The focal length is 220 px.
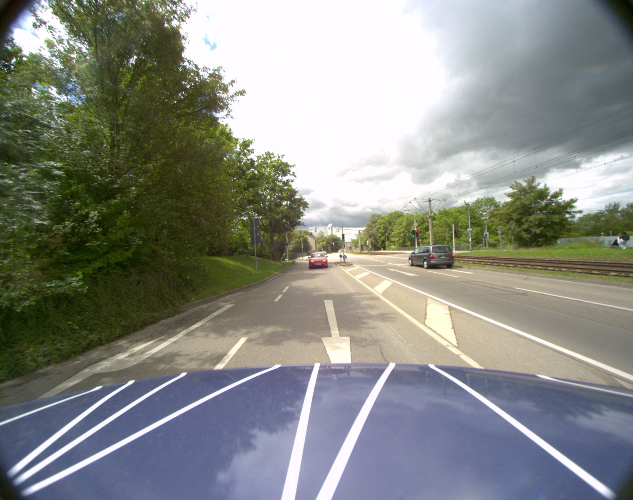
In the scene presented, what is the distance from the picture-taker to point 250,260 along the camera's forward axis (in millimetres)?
20693

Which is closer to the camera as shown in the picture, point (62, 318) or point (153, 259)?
point (62, 318)

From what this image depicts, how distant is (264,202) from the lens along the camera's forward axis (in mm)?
20659

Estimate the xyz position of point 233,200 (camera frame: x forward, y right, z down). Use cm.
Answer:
(807, -306, -188)

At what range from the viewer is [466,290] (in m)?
8.25

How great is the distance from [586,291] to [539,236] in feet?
94.7

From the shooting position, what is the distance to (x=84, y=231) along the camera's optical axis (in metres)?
5.08

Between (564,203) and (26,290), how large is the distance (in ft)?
139

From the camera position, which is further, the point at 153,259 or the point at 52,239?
the point at 153,259

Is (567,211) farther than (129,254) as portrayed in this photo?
Yes

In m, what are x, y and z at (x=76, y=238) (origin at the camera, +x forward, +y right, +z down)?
(4.35, -4.72, -0.27)

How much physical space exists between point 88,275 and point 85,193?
88.5 inches

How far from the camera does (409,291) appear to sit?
26.8 feet

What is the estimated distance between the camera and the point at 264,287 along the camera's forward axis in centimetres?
1116

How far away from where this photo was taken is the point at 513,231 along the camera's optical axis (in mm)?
29851

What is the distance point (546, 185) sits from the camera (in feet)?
96.2

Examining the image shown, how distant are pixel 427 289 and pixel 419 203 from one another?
21.9 metres

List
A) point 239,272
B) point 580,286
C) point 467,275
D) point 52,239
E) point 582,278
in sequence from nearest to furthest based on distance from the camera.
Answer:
1. point 52,239
2. point 580,286
3. point 582,278
4. point 467,275
5. point 239,272

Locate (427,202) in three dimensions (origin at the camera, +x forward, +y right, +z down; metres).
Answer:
(28.38, 13.99, -6.42)

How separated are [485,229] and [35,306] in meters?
57.5

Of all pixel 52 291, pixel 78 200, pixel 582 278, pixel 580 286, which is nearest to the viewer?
pixel 52 291

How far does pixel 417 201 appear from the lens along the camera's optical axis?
90.1 feet

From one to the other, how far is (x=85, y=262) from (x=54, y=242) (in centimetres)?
61
